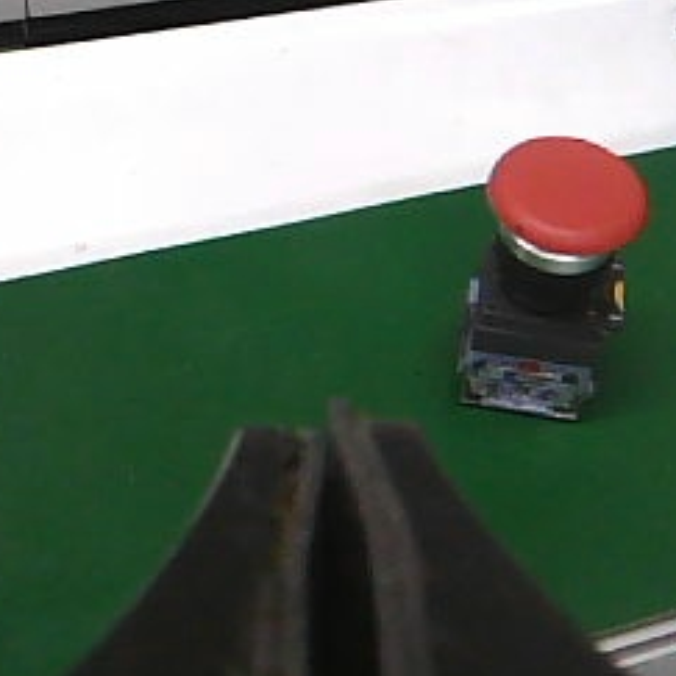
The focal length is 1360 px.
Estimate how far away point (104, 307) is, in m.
0.39
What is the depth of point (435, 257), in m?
0.41
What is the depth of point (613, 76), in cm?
57.4
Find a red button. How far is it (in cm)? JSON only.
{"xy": [566, 196], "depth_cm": 31.9}
